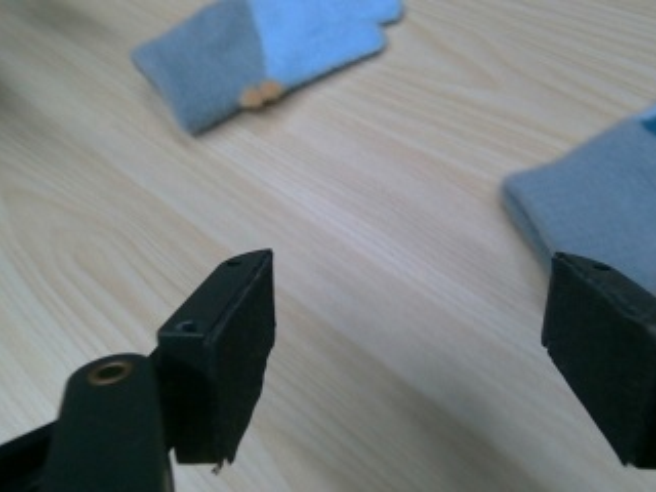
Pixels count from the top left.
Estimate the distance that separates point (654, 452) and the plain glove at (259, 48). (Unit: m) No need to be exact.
0.21 m
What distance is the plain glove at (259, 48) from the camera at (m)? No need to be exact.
0.21 m
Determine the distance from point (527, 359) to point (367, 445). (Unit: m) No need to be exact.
0.06 m
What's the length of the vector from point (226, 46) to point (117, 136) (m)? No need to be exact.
0.07 m
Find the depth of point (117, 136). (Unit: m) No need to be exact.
0.22 m
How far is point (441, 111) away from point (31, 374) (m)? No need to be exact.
0.19 m
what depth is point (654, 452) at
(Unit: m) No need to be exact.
0.06 m
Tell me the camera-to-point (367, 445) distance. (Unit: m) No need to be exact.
0.13 m
